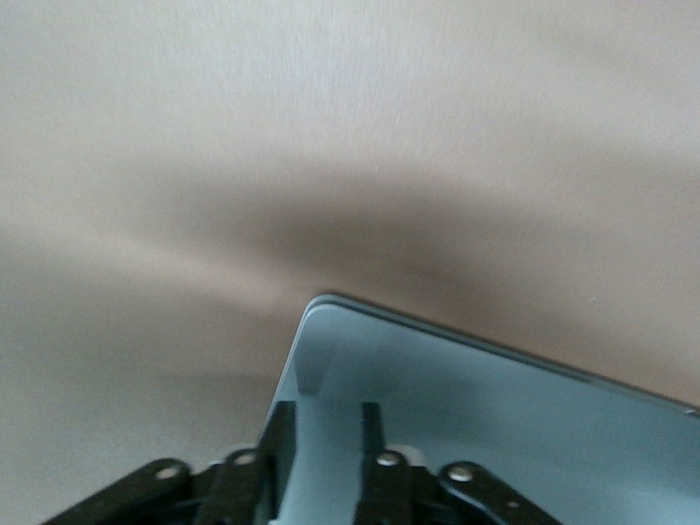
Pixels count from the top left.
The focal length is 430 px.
The spot at (x=170, y=370) lies at roughly 0.179 metres from the camera.
The spot at (x=593, y=69) lies at roughly 0.148 metres from the camera.
The spot at (x=410, y=191) lies at roughly 0.160 metres from the camera.
The spot at (x=328, y=441) lies at roughly 0.187 metres from the camera.
The spot at (x=41, y=404) lies at roughly 0.181 metres from the camera.
The spot at (x=49, y=372) lies at roughly 0.177 metres from the camera.
